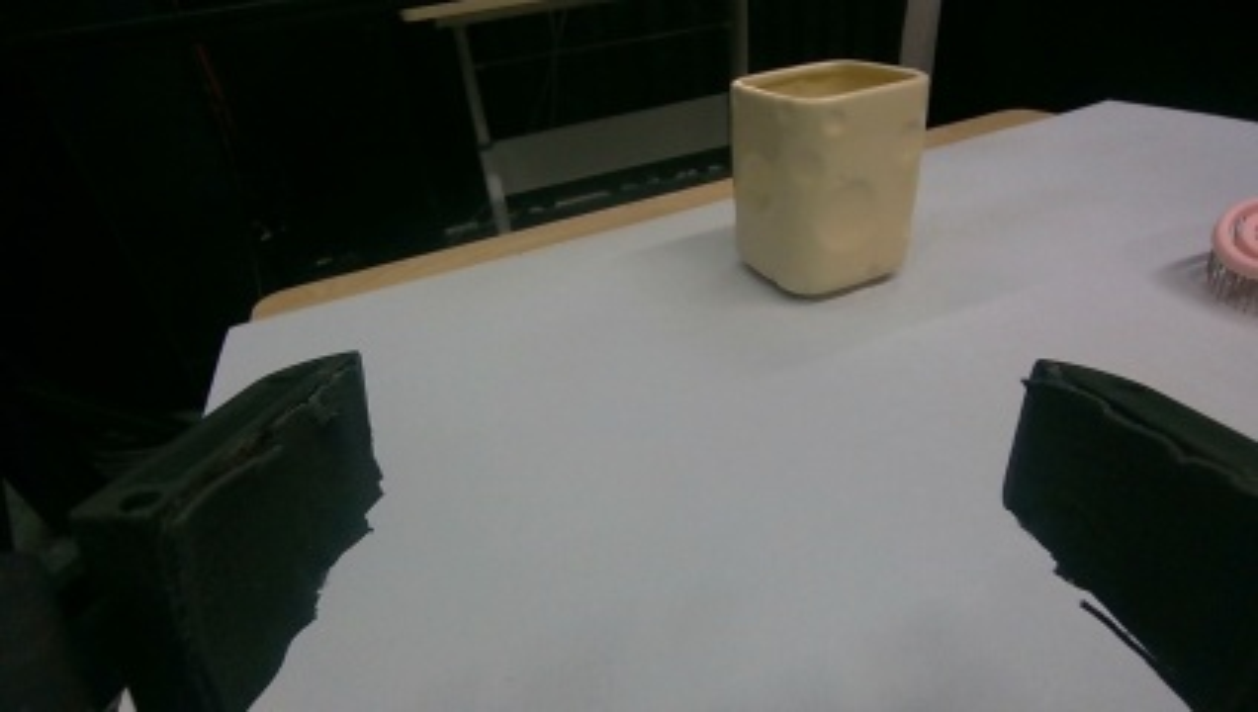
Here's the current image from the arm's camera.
How wide does the cup measure?
(A) 4 inches (B) 2 inches
Answer: (A)
Could you estimate how far the brush is from the camera?
(A) 12 inches (B) 3 inches (C) 6 inches
Answer: (A)
Length of the cup?
Answer: 5 inches
